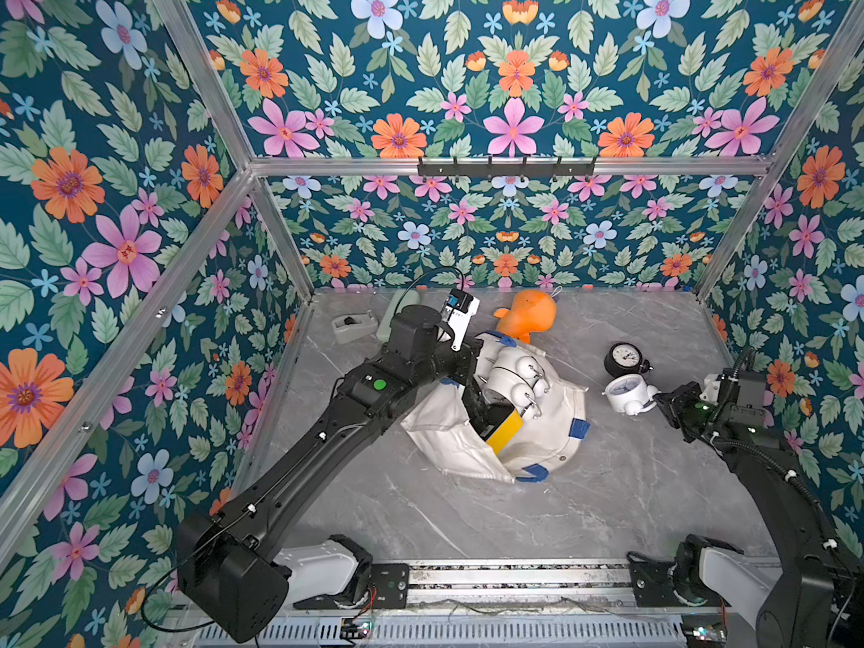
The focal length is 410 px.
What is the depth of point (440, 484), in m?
0.883
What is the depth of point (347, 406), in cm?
50.5
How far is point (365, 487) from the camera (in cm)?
88.3
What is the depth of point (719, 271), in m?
1.180
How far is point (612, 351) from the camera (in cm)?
104.2
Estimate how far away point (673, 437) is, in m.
0.946
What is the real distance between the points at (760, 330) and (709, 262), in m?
0.254
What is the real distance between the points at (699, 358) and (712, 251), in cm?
30.9
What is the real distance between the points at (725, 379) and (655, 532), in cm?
35.6
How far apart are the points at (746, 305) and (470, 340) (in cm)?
81.9
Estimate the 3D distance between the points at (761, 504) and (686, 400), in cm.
24.2
